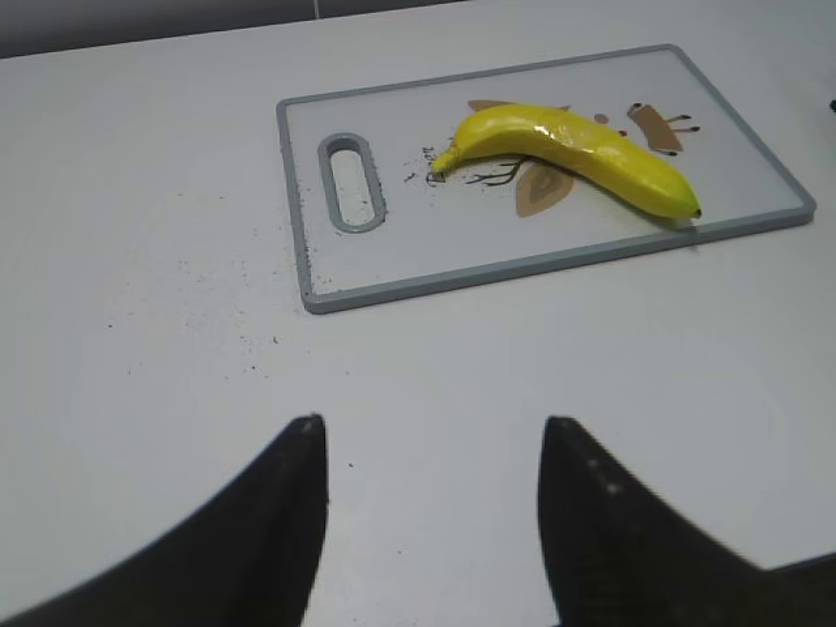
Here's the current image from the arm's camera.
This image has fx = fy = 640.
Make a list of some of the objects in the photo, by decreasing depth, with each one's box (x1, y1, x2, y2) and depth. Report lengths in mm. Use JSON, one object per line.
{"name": "yellow banana", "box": [431, 104, 701, 218], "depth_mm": 432}
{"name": "gray cutting board", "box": [277, 46, 815, 314], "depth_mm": 428}

